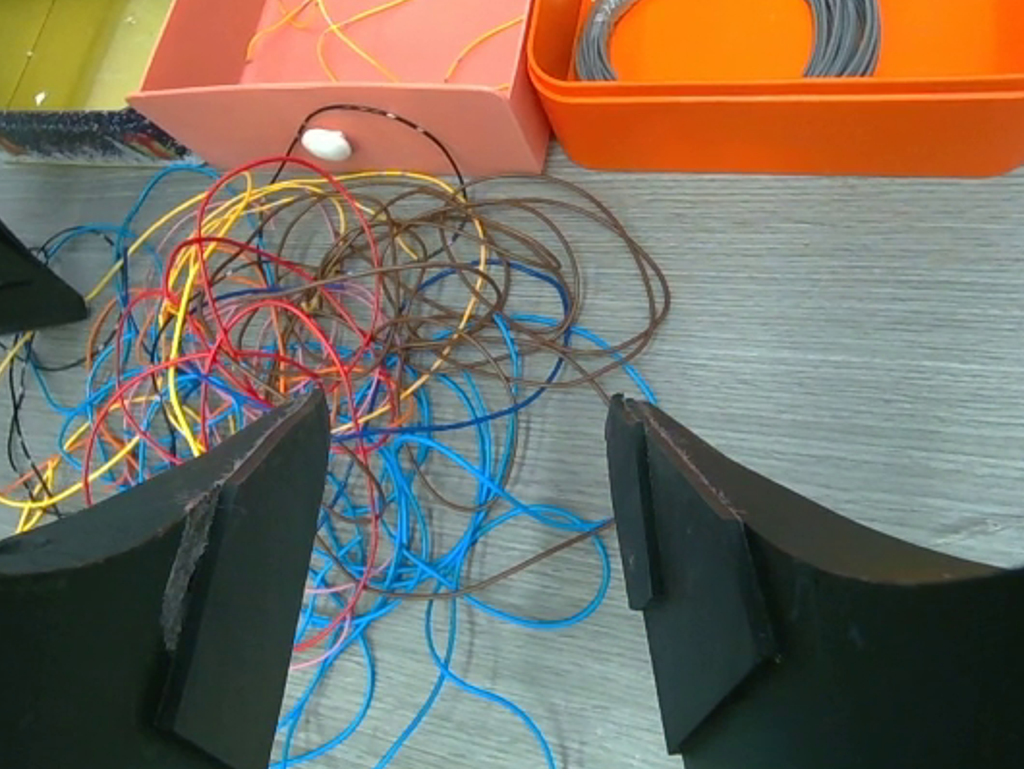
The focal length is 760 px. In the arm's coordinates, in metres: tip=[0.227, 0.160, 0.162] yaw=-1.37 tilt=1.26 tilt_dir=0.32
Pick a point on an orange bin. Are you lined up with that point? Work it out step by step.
Orange bin: pixel (992, 45)
Going straight down, the gripper lands at: (613, 514)
Offset right in the image: about 0.156 m
Offset up in the image: about 0.167 m
Image right, in the arm's axes = (cos(yaw), sin(yaw)) = (cos(-1.37), sin(-1.37)) = (0.199, -0.980)
Image up, in the arm's axes = (-sin(yaw), cos(yaw)) = (0.980, 0.199)
Move = offset right * image right + offset up * image up = 0.156 * (0.199, -0.980) + 0.167 * (0.980, 0.199) = (0.195, -0.120) m
New position = tip + move = (0.227, 0.160) + (0.195, -0.120) = (0.422, 0.040) m
Distance to move = sqrt(0.195^2 + (-0.120)^2) = 0.229 m
Lined up (within 0.02 m)? 0.229 >= 0.02, so no
